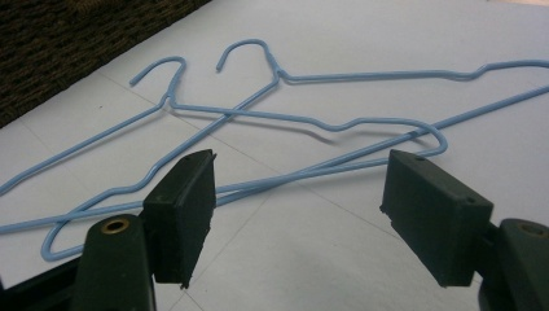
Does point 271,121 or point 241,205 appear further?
point 271,121

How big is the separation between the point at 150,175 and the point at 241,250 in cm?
9.5

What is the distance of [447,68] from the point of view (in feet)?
0.79

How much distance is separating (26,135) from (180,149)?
0.572 ft

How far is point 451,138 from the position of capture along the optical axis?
7.65 inches

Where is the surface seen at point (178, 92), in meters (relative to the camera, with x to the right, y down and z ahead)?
(-0.095, -0.062, 0.279)

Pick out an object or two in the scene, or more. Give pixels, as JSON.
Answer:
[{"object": "hangers", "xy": [311, 122]}]

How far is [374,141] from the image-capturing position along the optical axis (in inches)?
7.97

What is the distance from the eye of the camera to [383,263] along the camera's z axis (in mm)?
149

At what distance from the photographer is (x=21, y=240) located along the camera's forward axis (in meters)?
0.19

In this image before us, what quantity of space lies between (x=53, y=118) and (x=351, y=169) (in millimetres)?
294

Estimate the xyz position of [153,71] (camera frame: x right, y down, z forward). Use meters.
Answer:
(-0.133, -0.092, 0.310)

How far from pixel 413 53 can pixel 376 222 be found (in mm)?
179

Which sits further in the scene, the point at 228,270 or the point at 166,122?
the point at 166,122

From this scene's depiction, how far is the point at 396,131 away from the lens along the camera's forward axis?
205mm

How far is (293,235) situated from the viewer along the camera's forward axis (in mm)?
167

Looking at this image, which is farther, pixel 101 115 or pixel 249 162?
pixel 101 115

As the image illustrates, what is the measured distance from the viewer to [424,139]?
0.20 meters
